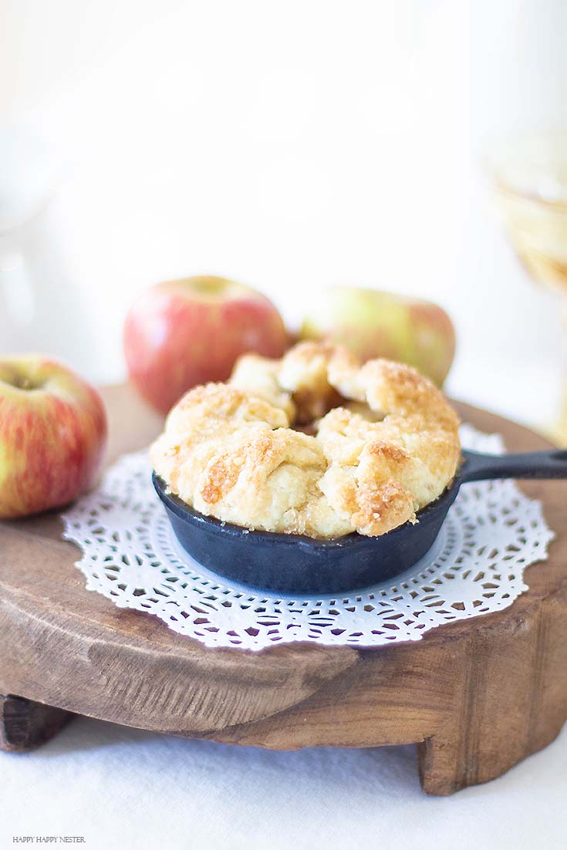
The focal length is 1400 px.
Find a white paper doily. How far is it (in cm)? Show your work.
Location: (270, 619)
Edge pixels: (80, 565), (542, 558)
Size in pixels = sqrt((542 - 80)**2 + (565 - 558)**2) = 462 px
Actual size ~ 18.7 cm
Distance = focal length * actual size / size in pixels = 1400 * 18.7 / 462 = 56.7 cm
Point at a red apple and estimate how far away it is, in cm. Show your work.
Location: (197, 335)
Edge pixels: (126, 360), (275, 308)
Size in pixels = sqrt((275 - 126)**2 + (360 - 308)**2) = 158 px
Actual size ~ 8.2 cm
Distance = focal length * actual size / size in pixels = 1400 * 8.2 / 158 = 72.7 cm
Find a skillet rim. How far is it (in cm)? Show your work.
Location: (297, 540)
Edge pixels: (169, 509), (444, 517)
Size in pixels = sqrt((444 - 169)**2 + (517 - 509)**2) = 275 px
Actual size ~ 10.6 cm
Distance = focal length * actual size / size in pixels = 1400 * 10.6 / 275 = 54.0 cm
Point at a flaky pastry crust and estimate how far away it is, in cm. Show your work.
Location: (322, 467)
Edge pixels: (150, 450), (457, 440)
Size in pixels = sqrt((457 - 150)**2 + (450 - 440)**2) = 307 px
Actual size ~ 12.2 cm
Distance = focal length * actual size / size in pixels = 1400 * 12.2 / 307 = 55.6 cm
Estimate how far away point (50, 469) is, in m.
0.599
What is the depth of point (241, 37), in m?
0.962
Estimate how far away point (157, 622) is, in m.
0.532
